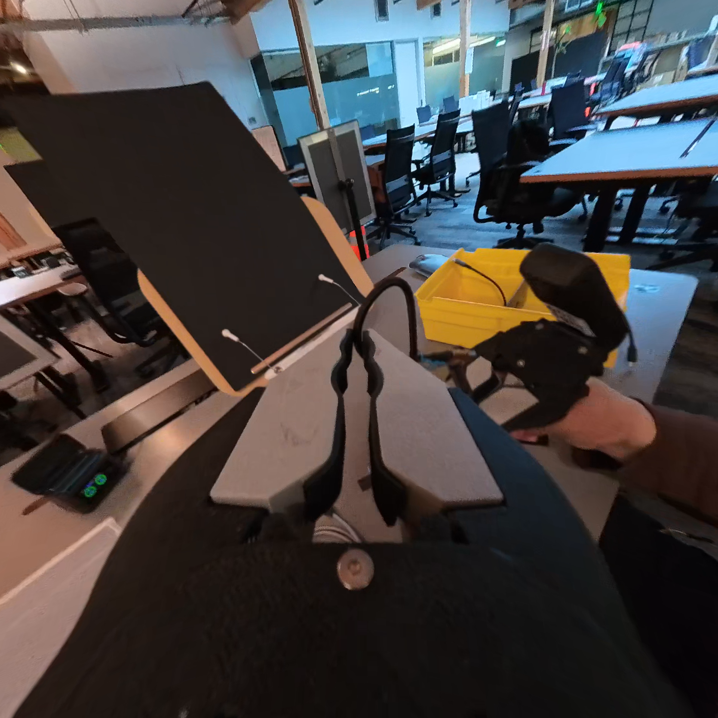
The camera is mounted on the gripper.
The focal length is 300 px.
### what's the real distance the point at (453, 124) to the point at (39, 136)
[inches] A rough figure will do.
160

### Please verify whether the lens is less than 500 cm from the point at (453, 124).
Yes.

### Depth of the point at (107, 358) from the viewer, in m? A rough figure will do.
2.48

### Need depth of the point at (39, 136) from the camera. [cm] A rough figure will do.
37

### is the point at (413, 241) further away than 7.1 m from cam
No.

